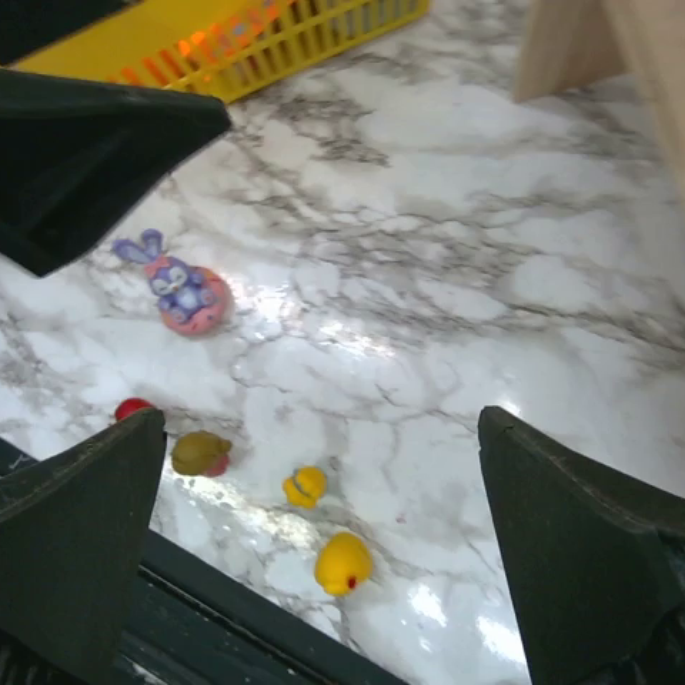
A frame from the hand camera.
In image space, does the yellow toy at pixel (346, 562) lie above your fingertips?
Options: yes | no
no
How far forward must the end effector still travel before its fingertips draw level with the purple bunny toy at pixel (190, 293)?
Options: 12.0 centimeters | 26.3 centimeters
26.3 centimeters
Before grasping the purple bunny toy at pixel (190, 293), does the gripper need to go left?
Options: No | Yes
Yes
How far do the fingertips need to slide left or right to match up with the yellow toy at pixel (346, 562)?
0.9 centimeters to the right.
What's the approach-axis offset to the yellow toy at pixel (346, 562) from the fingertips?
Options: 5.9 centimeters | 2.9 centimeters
5.9 centimeters
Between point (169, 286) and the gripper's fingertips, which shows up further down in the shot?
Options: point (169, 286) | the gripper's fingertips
the gripper's fingertips
